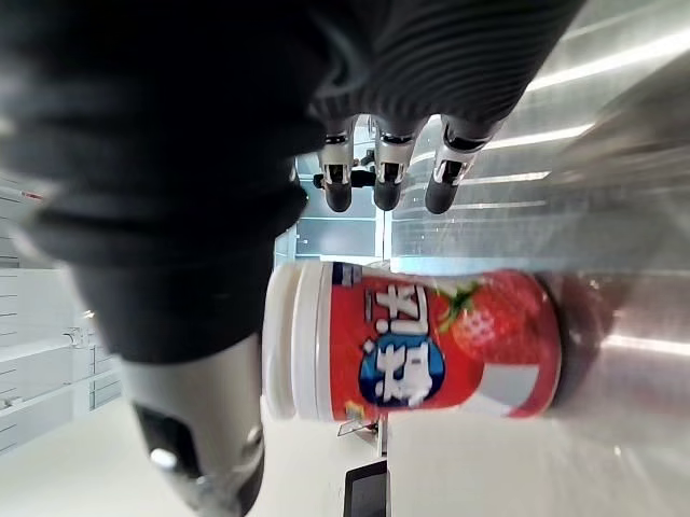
Question: What's the distance from my viewpoint to the surface at x=565, y=350, in centimeters?
Answer: 9.3 cm

Question: Along the viewing direction, how far away is the surface at x=348, y=385, in centimeters?
Answer: 8.6 cm

Question: So how far away from us is the surface at x=205, y=376 in this picture, in centimeters?
Answer: 6.2 cm

